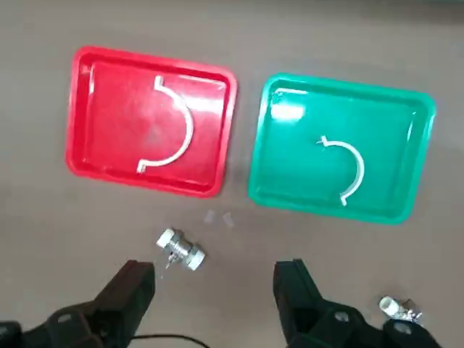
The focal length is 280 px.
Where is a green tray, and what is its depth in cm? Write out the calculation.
Pixel: (299, 174)
Endpoints: (256, 136), (423, 161)
Span in pixels = √((423 - 256)² + (161 - 136)²) = 169 px
Actual span ≈ 32.9 cm
Distance from the camera = focal length · actual span / span in pixels = 280 · 32.9 / 169 = 54.5 cm
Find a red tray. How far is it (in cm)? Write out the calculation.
Pixel: (127, 119)
Endpoints: (69, 109), (229, 134)
Span in pixels = √((229 - 69)² + (134 - 109)²) = 162 px
Actual span ≈ 33.2 cm
Distance from the camera = focal length · actual span / span in pixels = 280 · 33.2 / 162 = 57.4 cm
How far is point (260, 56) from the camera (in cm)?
55.5
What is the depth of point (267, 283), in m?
0.628
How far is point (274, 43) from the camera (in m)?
0.549
